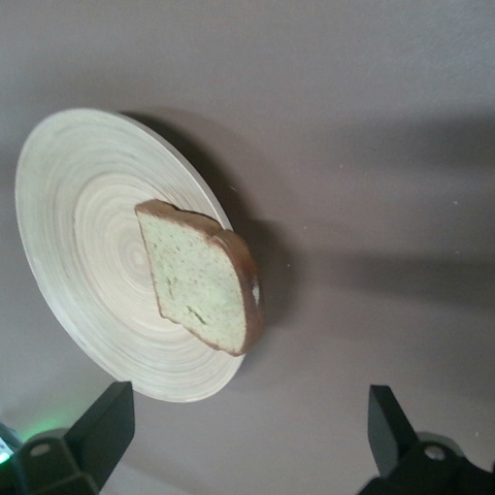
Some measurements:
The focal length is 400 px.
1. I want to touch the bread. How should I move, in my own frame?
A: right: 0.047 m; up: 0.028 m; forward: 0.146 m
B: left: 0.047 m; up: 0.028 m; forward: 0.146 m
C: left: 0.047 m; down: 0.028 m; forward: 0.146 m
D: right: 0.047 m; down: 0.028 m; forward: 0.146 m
B
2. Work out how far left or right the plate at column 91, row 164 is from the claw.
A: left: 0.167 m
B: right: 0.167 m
A
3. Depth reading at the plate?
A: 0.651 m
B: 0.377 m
B
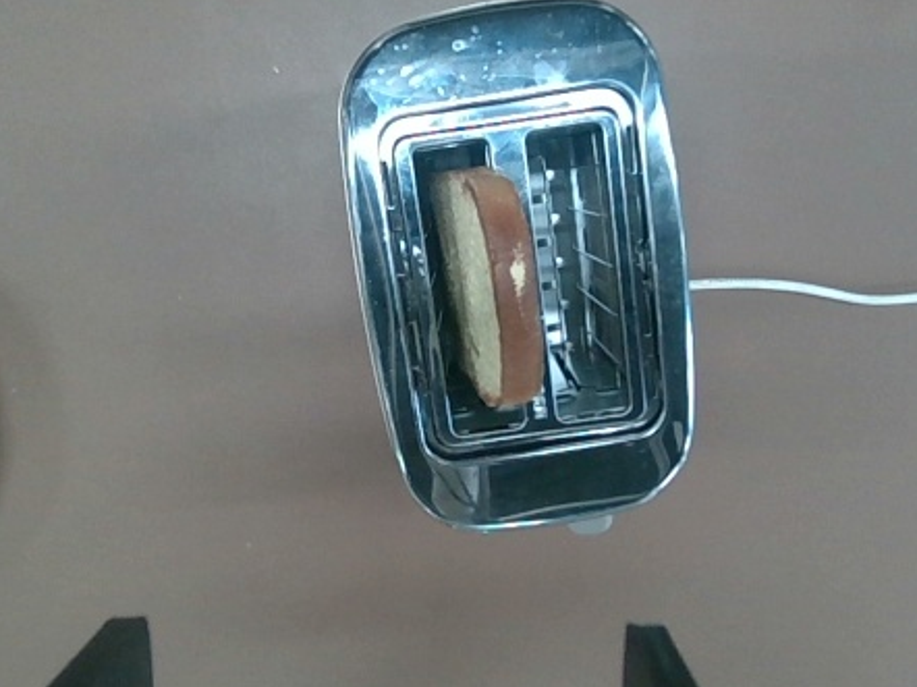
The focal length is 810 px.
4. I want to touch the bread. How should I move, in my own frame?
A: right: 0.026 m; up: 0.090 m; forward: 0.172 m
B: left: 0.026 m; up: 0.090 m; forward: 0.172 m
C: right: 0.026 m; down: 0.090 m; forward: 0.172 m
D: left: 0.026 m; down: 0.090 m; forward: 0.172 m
A
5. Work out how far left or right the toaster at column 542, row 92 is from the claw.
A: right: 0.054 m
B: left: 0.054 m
A
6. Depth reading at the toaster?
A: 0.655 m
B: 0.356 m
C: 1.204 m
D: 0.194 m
B
